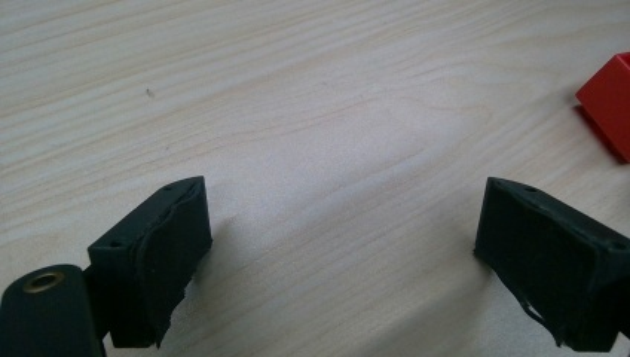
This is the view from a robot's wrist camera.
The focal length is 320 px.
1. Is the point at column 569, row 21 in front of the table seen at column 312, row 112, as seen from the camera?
no
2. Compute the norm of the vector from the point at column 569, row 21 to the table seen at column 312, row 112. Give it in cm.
approx 13.0 centimeters
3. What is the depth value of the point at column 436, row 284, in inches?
That's 3.7 inches.
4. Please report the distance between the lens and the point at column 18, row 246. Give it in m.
About 0.101 meters.
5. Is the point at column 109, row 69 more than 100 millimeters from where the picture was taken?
yes
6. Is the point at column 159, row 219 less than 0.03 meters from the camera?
no
